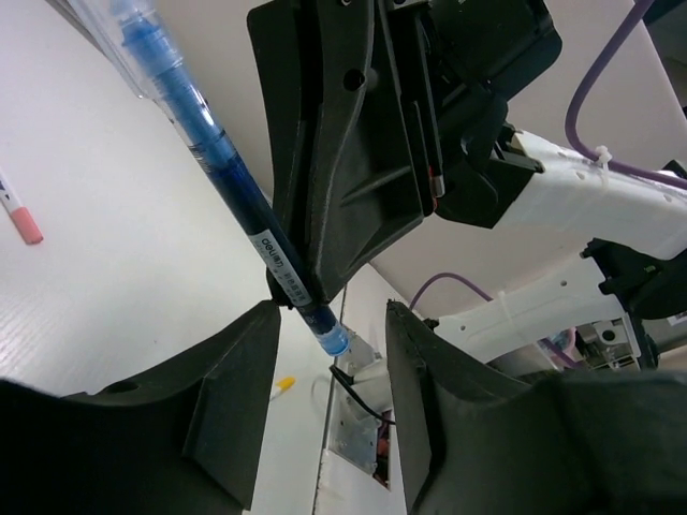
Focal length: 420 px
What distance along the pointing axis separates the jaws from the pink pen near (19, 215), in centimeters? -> Approximately 18.1 cm.
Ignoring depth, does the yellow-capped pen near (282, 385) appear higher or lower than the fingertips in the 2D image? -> The yellow-capped pen near (282, 385) is lower in the 2D image.
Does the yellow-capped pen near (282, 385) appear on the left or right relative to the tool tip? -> Hmm, left.
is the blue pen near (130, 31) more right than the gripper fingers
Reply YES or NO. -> NO
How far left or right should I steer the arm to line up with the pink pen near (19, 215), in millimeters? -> 276 mm left.
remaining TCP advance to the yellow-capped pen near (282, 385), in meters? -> 0.126 m.
